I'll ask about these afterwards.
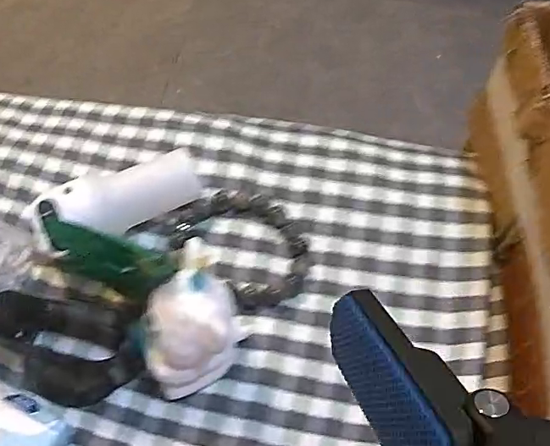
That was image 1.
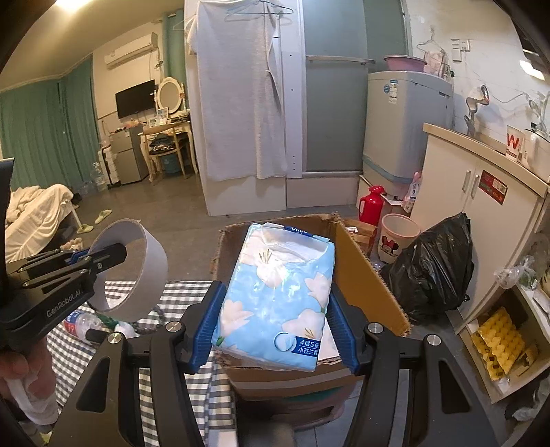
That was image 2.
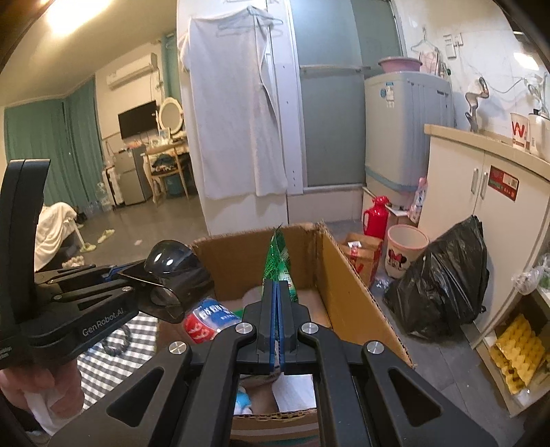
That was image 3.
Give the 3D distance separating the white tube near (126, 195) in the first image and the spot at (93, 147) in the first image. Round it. 3 inches
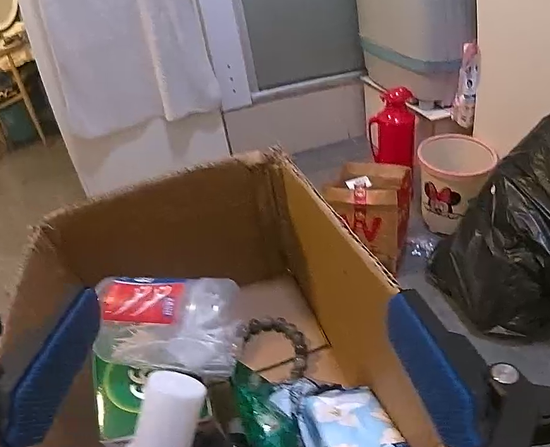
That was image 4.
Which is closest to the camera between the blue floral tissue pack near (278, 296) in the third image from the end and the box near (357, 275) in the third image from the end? the blue floral tissue pack
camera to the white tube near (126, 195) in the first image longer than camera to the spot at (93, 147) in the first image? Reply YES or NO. NO
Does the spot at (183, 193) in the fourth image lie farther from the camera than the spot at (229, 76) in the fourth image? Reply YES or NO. NO
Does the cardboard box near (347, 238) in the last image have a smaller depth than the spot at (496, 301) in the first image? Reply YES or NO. YES
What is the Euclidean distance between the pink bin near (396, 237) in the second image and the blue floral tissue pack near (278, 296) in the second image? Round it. 43 inches
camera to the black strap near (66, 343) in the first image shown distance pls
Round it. 10 inches
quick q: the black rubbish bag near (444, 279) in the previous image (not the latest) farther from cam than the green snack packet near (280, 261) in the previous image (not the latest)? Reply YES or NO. YES
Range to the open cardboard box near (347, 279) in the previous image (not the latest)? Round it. 10 inches
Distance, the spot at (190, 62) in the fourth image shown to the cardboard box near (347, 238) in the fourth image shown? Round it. 47 inches
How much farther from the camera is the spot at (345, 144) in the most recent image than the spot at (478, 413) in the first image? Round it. 61 inches
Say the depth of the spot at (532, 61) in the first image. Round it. 11 inches
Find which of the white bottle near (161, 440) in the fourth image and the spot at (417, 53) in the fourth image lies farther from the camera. the spot at (417, 53) in the fourth image
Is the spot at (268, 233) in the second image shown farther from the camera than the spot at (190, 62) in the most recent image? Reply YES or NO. NO
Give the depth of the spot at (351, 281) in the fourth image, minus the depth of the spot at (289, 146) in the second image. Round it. -46 inches
